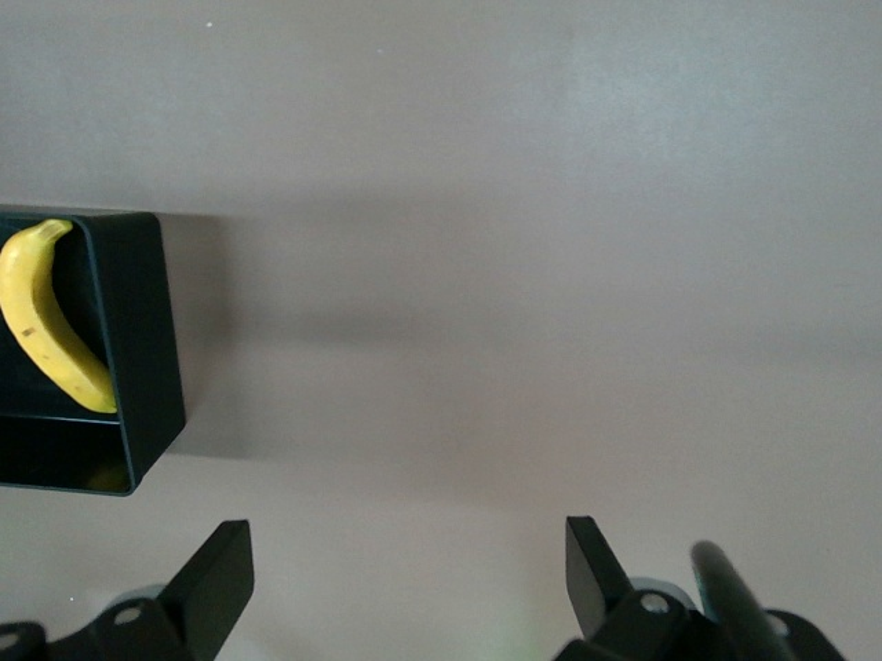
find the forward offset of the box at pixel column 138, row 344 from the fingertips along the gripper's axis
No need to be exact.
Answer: Looks like 30 centimetres.
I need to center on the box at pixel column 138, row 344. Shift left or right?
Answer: Left, that's it.
